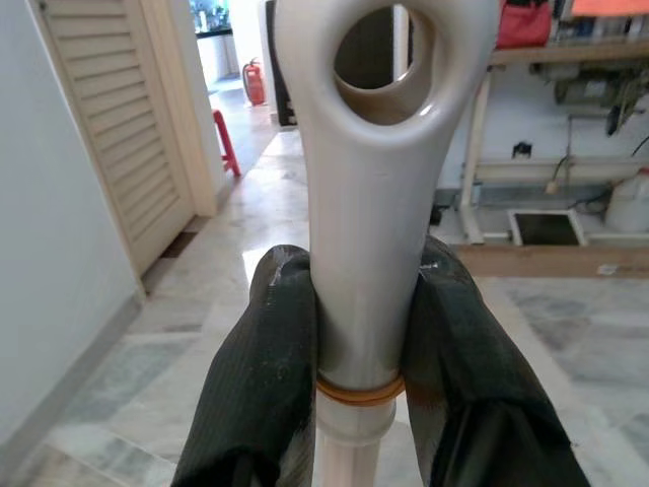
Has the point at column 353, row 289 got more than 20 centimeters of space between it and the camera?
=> No
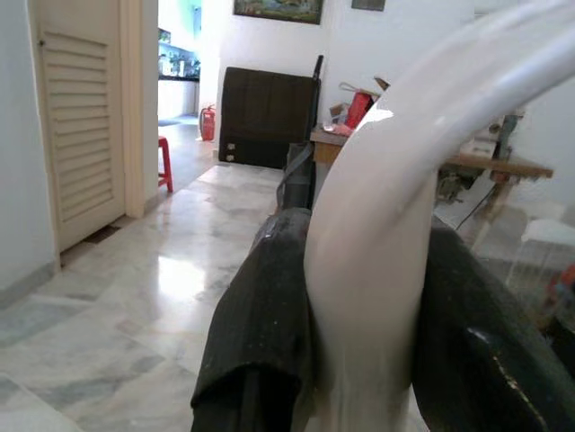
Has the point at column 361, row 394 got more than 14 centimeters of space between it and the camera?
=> No
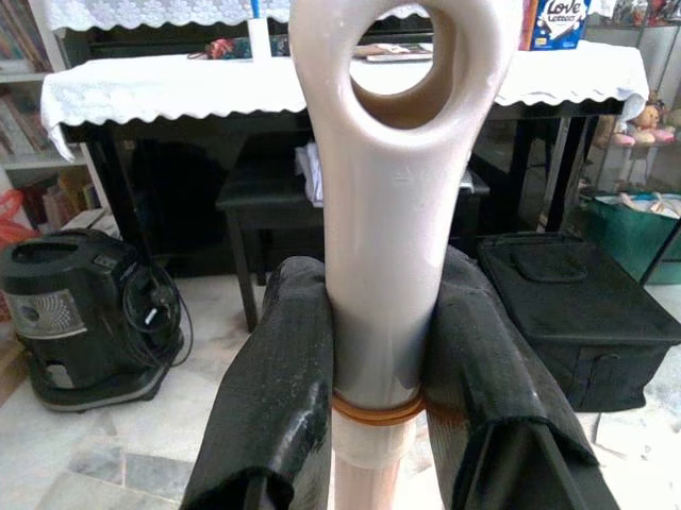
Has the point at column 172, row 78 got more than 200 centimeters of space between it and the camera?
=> No
